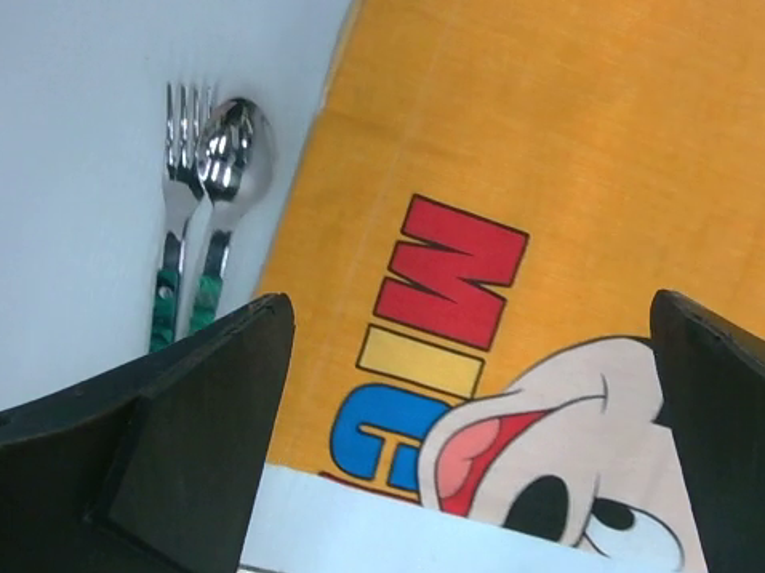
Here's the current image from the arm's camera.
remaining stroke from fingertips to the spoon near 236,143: 172 mm
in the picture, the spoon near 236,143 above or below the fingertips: above
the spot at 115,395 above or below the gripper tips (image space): below
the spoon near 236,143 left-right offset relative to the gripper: left by 128 mm
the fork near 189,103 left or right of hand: left
